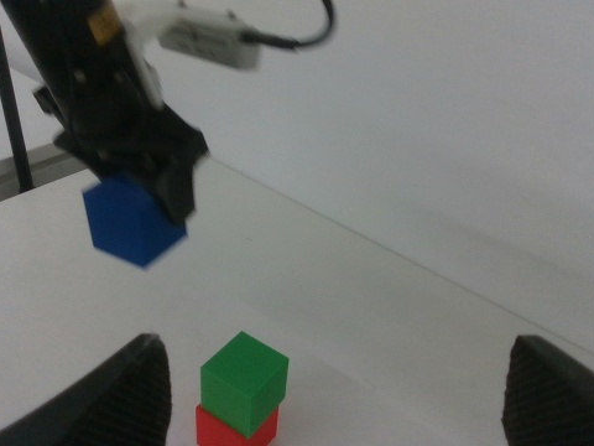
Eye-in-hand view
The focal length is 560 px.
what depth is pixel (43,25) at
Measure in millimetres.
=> Roughly 303 millimetres.
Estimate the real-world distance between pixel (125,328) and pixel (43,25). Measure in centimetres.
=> Roughly 38.2 centimetres.
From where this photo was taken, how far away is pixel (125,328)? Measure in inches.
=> Roughly 24.1 inches.
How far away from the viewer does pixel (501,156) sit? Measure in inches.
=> Roughly 24.0 inches.
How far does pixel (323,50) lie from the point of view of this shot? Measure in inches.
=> Roughly 27.5 inches.
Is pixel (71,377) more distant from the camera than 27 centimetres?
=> Yes.
